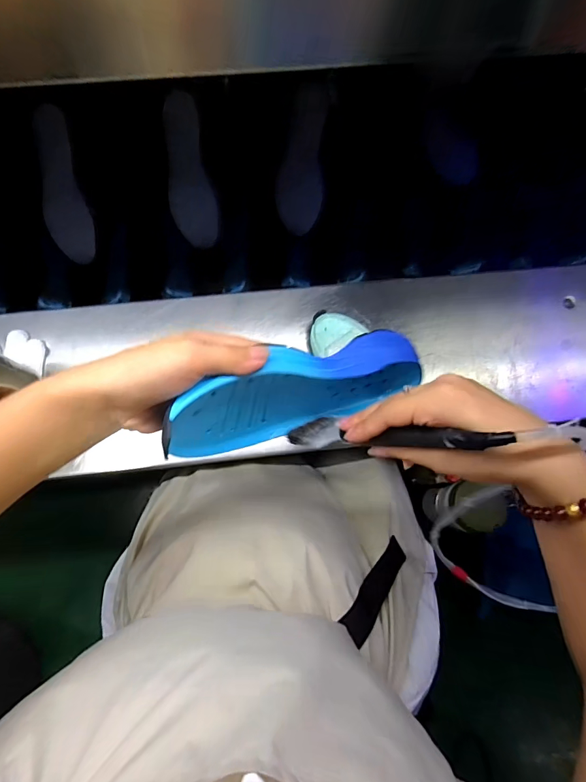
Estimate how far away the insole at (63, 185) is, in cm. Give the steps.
Edges: (40, 106), (84, 265)
Actual size ≈ 25.0 cm
Size in the image = √((84 - 40)² + (265 - 106)²) = 165 px
Focal length ≈ 390 px
Distance from the camera = focal length · actual size / size in the image = 390 · 25.0 / 165 = 59.1 cm
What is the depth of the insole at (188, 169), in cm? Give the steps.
Edges: (169, 94), (204, 249)
Actual size ≈ 24.3 cm
Size in the image = √((204 - 169)² + (249 - 94)²) = 159 px
Distance from the camera = focal length · actual size / size in the image = 390 · 24.3 / 159 = 59.6 cm
